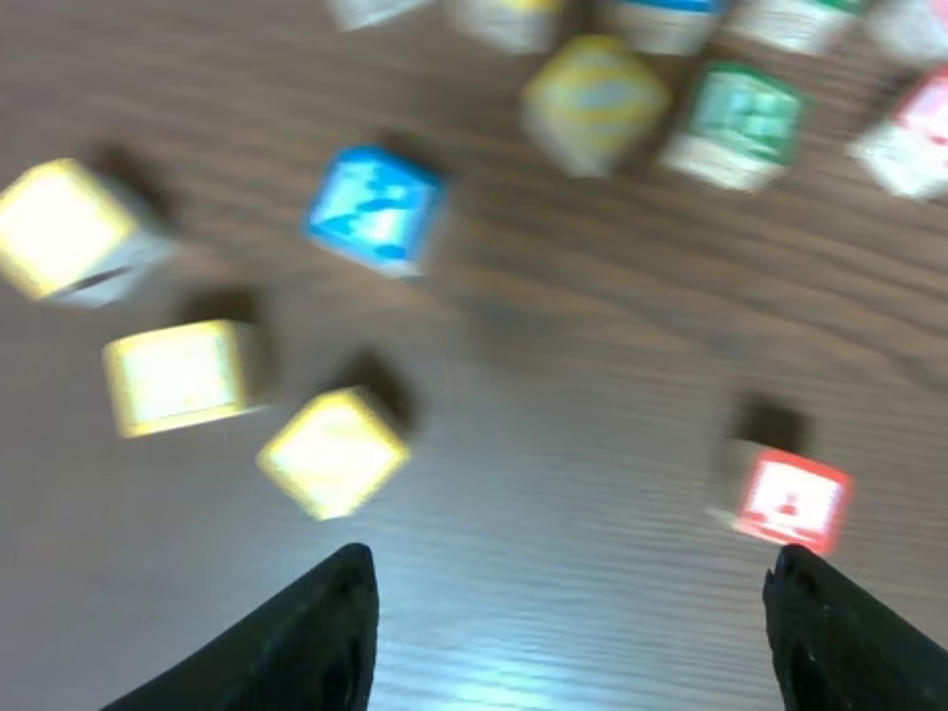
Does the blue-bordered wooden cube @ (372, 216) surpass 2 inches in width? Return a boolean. false
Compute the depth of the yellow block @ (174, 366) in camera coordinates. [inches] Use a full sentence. The yellow block @ (174, 366) appears at a camera distance of 7.6 inches.
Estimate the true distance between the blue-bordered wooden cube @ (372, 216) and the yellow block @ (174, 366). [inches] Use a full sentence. The distance from the blue-bordered wooden cube @ (372, 216) to the yellow block @ (174, 366) is 3.0 inches.
